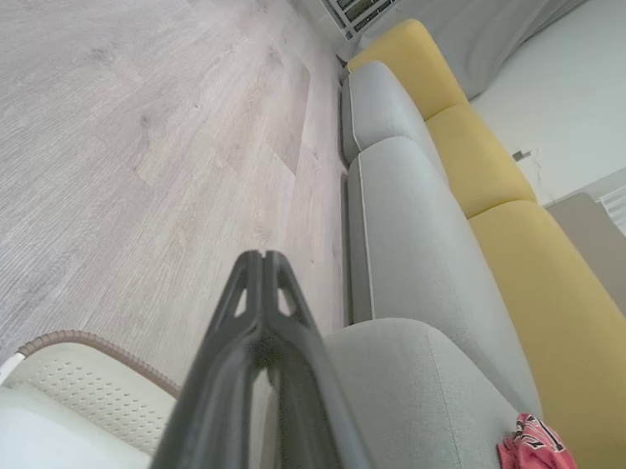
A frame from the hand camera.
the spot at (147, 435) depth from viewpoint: 18.3 inches.
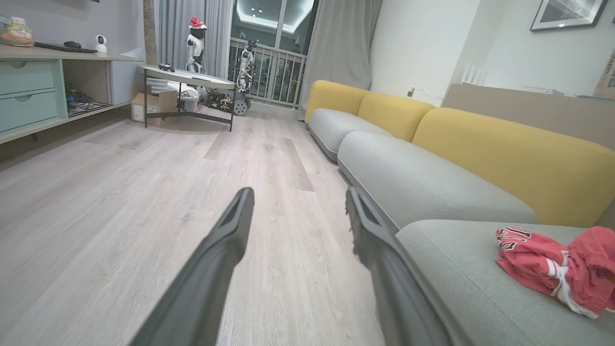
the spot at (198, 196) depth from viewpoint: 45.2 inches.
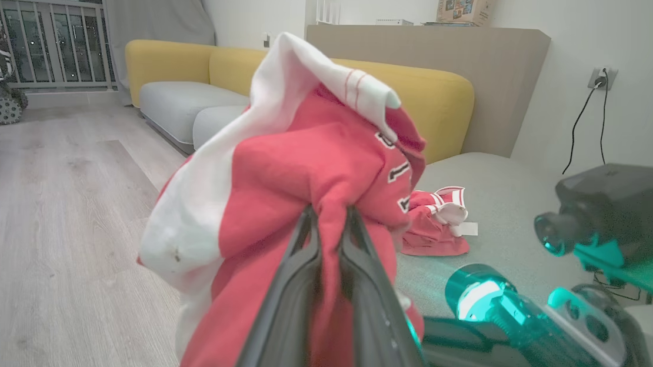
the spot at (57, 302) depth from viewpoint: 30.7 inches.
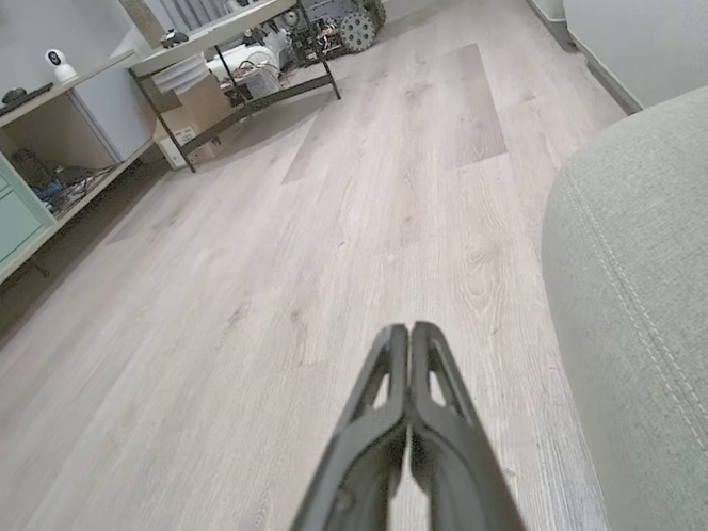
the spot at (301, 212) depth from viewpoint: 60.5 inches.
